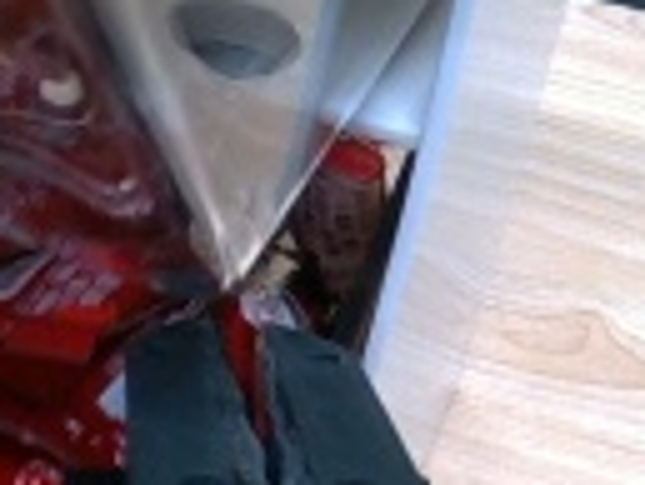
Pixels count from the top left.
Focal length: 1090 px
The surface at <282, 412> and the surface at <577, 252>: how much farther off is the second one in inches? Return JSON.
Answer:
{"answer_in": 8.4}
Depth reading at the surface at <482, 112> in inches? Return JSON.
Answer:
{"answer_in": 5.5}
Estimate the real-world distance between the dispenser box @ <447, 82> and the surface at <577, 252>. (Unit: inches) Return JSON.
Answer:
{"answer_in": 8.0}
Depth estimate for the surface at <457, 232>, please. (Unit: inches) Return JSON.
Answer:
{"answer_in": 6.2}
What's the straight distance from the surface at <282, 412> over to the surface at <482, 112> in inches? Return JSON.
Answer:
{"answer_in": 2.4}
